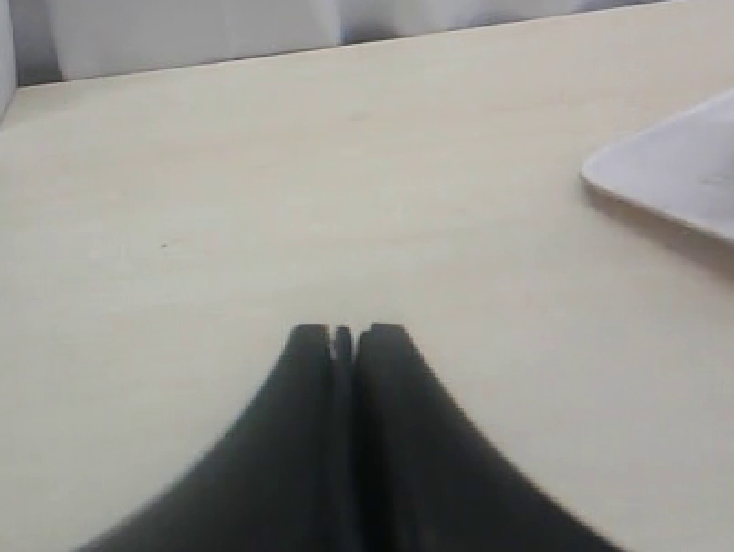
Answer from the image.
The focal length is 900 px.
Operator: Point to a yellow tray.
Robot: no yellow tray in view
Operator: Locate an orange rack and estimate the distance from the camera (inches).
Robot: not in frame
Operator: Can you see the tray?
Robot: yes
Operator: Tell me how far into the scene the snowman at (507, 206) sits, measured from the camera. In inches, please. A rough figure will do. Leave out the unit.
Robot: snowman not visible
